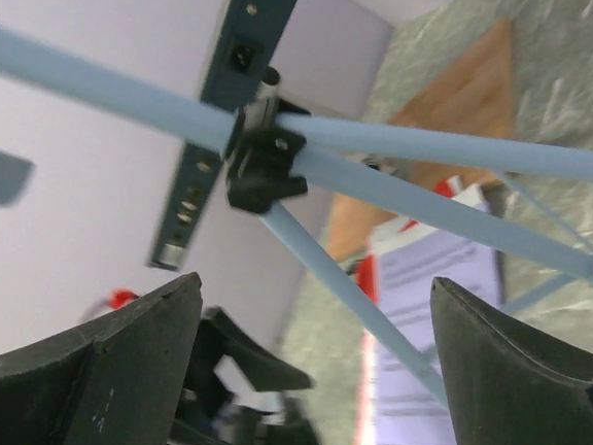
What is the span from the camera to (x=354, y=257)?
29.01 inches

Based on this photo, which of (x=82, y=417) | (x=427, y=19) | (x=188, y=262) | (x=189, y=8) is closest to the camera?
(x=82, y=417)

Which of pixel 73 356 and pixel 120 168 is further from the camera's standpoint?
pixel 120 168

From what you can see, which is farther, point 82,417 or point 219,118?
point 219,118

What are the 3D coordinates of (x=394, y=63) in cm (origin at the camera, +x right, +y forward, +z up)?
(18.6, 83.0, 29.9)

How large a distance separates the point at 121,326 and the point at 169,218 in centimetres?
44.9

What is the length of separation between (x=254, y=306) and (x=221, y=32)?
68.8cm

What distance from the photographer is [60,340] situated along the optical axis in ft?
0.302

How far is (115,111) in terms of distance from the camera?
205 millimetres

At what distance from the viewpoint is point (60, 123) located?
0.799 meters

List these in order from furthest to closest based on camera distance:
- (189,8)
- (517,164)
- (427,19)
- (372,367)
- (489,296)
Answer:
(189,8), (427,19), (372,367), (489,296), (517,164)

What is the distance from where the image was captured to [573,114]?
1.294ft

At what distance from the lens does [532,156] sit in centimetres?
18.4

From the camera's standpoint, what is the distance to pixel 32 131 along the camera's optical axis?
2.597 ft

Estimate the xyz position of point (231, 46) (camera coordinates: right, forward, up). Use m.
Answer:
(-0.049, 0.348, 0.135)

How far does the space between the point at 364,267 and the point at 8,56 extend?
0.523m

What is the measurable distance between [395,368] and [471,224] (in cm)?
33.3

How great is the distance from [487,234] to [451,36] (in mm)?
509

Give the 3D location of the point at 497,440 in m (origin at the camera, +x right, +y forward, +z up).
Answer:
(0.039, 0.082, -0.042)

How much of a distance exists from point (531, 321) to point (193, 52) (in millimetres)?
716

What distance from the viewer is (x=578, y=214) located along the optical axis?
360mm

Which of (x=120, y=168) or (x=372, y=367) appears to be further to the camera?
(x=120, y=168)

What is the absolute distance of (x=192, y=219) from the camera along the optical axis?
1.741 ft
